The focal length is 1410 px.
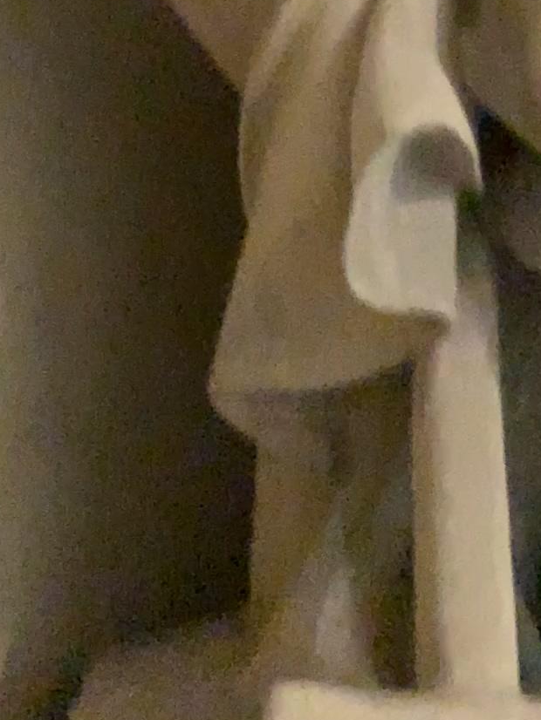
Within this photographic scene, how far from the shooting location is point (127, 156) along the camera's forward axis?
2.16m

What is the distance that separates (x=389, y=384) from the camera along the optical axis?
1.64m

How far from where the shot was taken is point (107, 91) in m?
2.12

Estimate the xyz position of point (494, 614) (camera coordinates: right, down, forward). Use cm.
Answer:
(21, 24, 138)

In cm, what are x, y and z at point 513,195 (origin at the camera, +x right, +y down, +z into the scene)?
(28, -19, 158)

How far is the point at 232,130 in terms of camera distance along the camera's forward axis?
7.44 feet

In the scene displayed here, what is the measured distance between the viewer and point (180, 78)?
2216 millimetres

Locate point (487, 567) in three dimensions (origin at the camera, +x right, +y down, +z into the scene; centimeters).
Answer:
(21, 20, 139)

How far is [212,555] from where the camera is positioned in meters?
2.33

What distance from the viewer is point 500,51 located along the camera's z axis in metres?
1.56

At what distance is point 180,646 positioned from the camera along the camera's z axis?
190 cm

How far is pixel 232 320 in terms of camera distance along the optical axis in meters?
1.64
